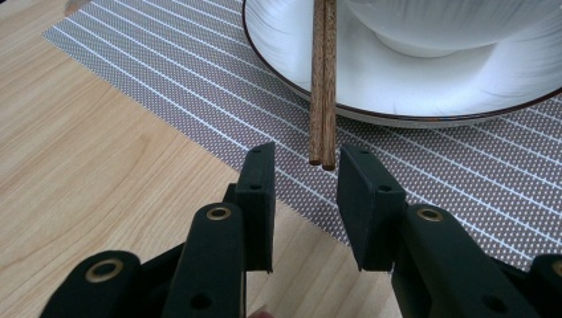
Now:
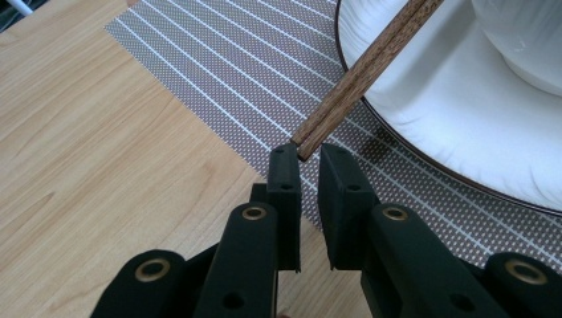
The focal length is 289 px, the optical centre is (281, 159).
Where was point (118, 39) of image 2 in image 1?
[56, 43]
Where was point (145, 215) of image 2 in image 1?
[84, 184]
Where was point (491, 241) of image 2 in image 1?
hidden
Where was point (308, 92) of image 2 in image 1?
[230, 72]
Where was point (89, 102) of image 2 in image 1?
[26, 98]
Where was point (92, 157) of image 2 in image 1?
[30, 143]
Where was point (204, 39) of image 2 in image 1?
[139, 38]
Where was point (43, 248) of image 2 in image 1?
out of view
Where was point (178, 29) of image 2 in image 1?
[115, 32]
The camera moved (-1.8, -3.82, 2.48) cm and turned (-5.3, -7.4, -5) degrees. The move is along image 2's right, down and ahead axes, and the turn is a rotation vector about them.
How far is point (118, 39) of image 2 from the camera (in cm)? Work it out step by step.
Match in image 1: (56, 43)
Lens distortion: small
Without the rotation = (56, 43) rotated by (5.3, 7.4, 5) degrees = (114, 5)
Disparity in y = 5 - 39 = -34 px
Pixels from centre = 5 - 159 = -154 px
Depth = (focal length * move down - pixels from centre * move ahead) / disparity = (289 * (-3.82) - (-154) * 2.48) / (-34) = (-1103.98 - (-381.92)) / (-34) = -722.06 / (-34) = 21.2 cm
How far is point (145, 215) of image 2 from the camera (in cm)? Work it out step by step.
Match in image 1: (84, 184)
Lens distortion: small
Without the rotation = (84, 184) rotated by (5.3, 7.4, 5) degrees = (134, 142)
Disparity in y = 142 - 215 = -73 px
Pixels from centre = 142 - 159 = -17 px
Depth = (focal length * move down - pixels from centre * move ahead) / disparity = (289 * (-3.82) - (-17) * 2.48) / (-73) = (-1103.98 - (-42.16)) / (-73) = -1061.82 / (-73) = 14.5 cm
